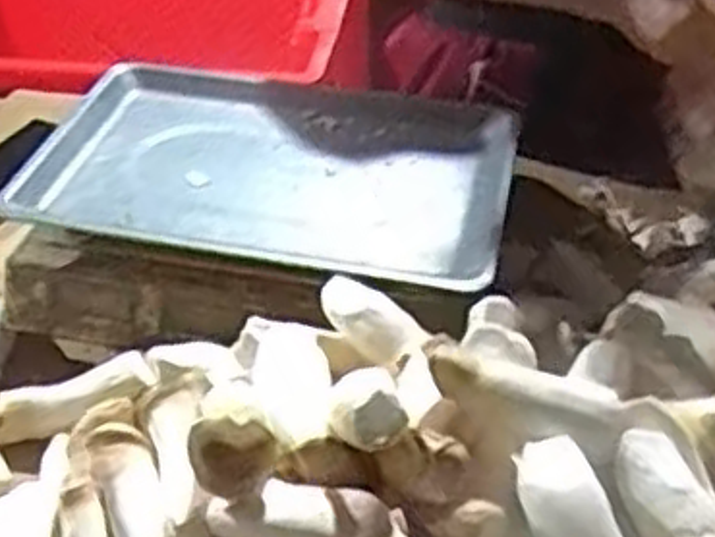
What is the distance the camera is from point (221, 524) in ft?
1.867

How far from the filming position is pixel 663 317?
2.292 feet

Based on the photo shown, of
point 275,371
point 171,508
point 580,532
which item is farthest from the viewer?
point 275,371

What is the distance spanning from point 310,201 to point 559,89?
282 millimetres

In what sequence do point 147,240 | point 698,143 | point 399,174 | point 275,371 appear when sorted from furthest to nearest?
point 698,143, point 399,174, point 147,240, point 275,371

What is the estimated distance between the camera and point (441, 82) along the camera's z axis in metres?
1.089

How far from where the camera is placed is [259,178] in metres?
0.853

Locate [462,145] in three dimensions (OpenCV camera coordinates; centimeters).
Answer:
(7.9, -9.3, 88.1)

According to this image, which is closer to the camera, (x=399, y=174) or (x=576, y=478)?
(x=576, y=478)

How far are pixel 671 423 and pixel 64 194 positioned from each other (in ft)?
1.483

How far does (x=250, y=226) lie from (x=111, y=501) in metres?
0.251

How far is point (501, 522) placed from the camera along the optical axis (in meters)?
0.567

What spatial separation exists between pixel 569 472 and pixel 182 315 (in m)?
0.321

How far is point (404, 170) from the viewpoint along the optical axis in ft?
2.824

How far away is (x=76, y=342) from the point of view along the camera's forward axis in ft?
2.613

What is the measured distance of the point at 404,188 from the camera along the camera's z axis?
0.838m

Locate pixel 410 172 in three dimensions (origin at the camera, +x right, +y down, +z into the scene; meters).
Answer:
(0.039, -0.071, 0.859)

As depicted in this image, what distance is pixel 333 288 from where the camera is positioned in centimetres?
71.6

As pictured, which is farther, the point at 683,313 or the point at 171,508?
the point at 683,313

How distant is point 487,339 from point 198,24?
1.243m

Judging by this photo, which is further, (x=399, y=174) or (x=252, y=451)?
(x=399, y=174)

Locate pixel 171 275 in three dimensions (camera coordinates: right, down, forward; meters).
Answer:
(-0.124, 0.004, 0.769)

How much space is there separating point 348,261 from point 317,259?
0.066ft
